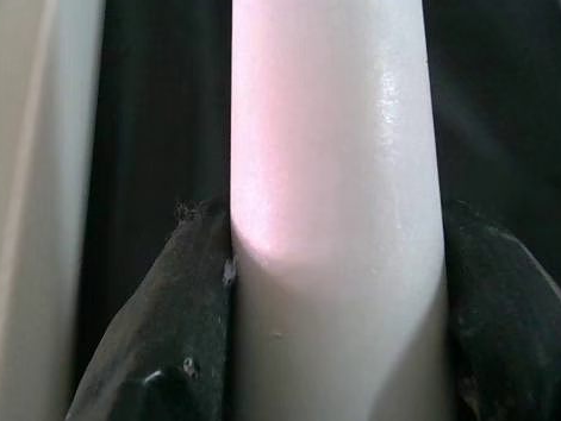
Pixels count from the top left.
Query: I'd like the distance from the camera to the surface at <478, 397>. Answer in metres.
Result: 0.064 meters
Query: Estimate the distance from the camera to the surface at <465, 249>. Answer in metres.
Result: 0.072 meters
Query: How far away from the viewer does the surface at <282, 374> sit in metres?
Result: 0.069 meters
